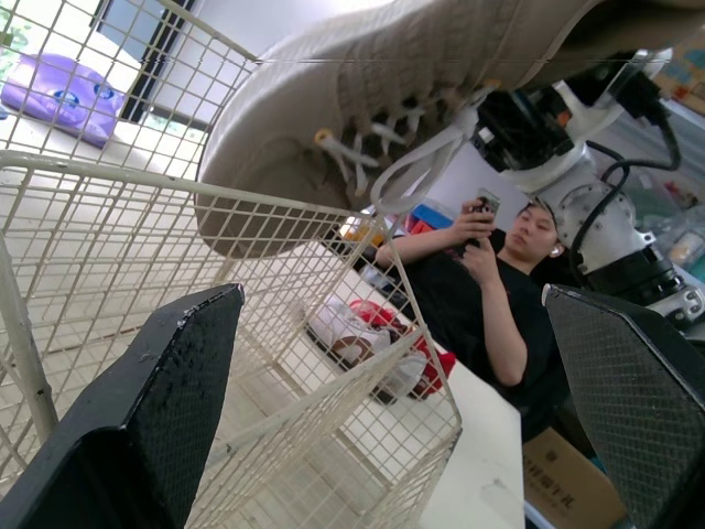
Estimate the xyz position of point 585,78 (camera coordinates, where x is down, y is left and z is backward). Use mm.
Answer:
(-122, -150, -281)

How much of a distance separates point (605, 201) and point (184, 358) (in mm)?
354

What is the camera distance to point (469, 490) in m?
0.455

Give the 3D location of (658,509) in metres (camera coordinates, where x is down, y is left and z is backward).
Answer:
(0.036, -0.045, -0.064)

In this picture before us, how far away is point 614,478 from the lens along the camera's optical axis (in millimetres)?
76

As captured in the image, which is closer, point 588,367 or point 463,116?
point 588,367

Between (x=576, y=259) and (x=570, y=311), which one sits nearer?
(x=570, y=311)

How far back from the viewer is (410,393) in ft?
1.771

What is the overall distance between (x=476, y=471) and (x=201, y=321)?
19.75 inches

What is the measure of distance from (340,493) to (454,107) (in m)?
0.296

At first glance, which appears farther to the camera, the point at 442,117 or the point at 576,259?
the point at 576,259

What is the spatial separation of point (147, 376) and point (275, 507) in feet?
0.919

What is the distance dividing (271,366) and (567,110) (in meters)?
0.325

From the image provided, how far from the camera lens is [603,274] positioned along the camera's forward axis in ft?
1.177

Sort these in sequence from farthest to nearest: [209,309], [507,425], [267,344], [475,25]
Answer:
[507,425] > [267,344] > [475,25] > [209,309]

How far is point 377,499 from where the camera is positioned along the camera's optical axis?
0.359 meters

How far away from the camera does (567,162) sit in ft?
1.048

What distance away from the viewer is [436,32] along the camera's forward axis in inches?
7.05

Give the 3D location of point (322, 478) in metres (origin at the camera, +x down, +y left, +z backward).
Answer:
(0.169, 0.026, -0.344)

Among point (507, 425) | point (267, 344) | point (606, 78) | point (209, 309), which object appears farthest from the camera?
point (507, 425)

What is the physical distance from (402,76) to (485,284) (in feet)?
3.152

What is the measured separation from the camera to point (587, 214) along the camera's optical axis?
0.343 m

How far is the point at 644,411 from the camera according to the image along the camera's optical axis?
0.067m
